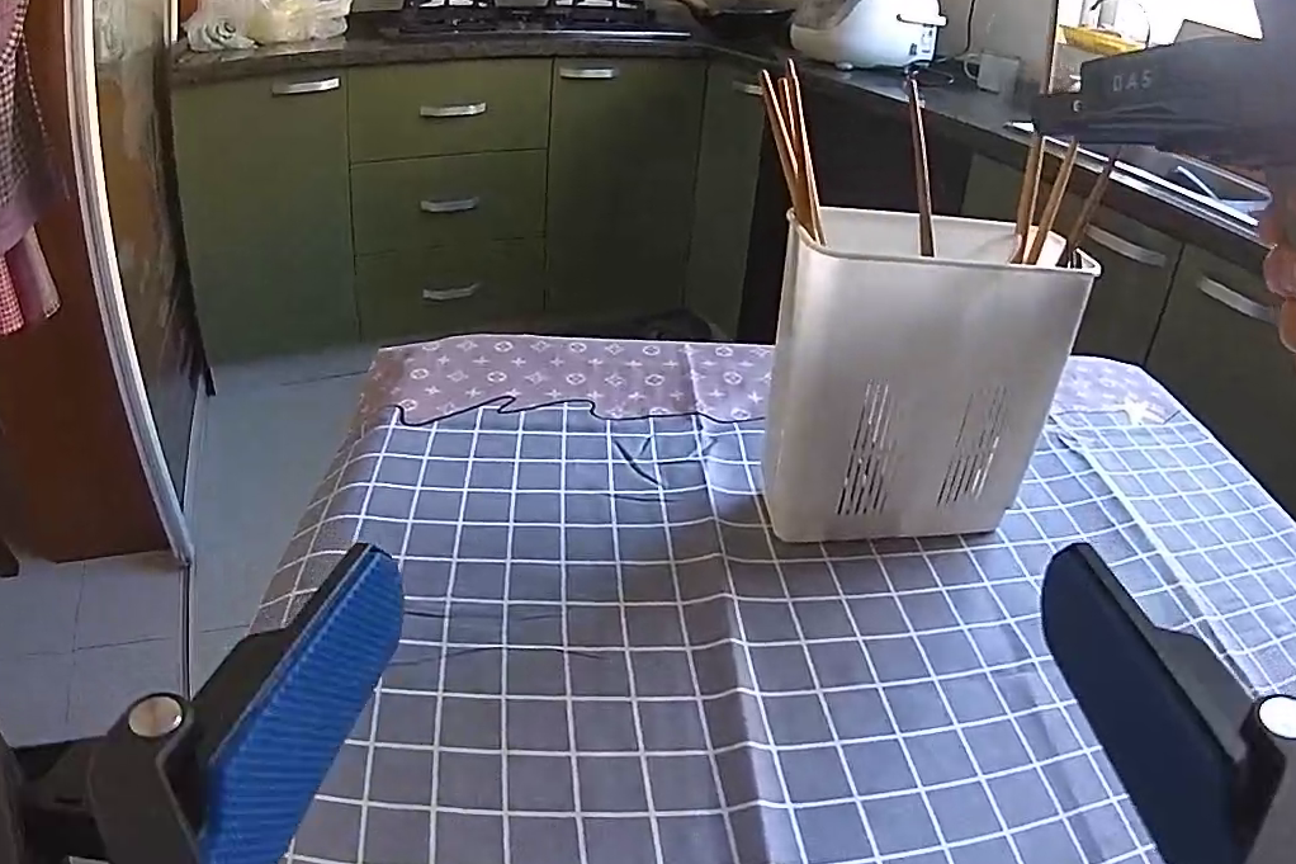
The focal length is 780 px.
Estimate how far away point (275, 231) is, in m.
1.521
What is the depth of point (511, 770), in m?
0.248
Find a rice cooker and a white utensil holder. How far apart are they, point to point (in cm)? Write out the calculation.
Rice cooker: at (850, 18), depth ≈ 153.0 cm
White utensil holder: at (913, 379), depth ≈ 34.1 cm
Difference in the image plane ≈ 71.4 cm
Depth difference = 153.0 − 34.1 = 118.9 cm
Straight-line distance = √(difference in the image plane² + depth difference²) = √(71.4² + 118.9²) = 138.7 cm
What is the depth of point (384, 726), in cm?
25.5
